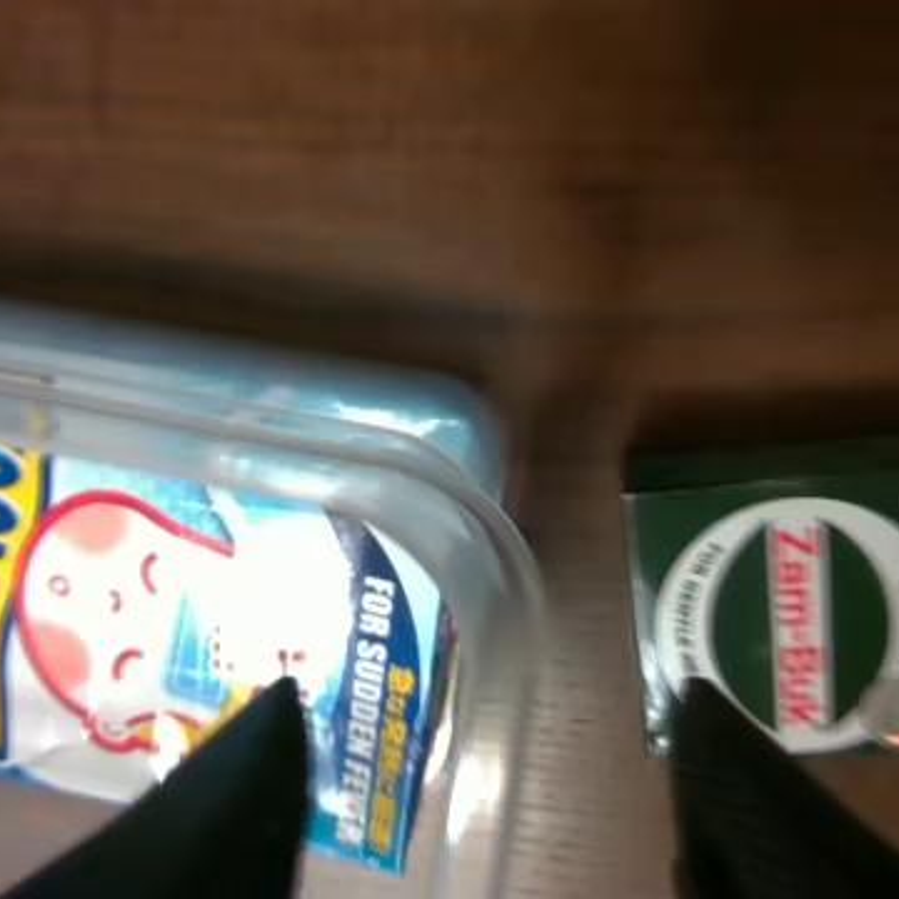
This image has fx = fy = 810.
Measured left/right from the fingertips, the container at pixel (x=353, y=438) sits 32 millimeters to the left.
Along where the gripper points, the separation between its tips and the container at pixel (x=353, y=438) is 96 millimeters.
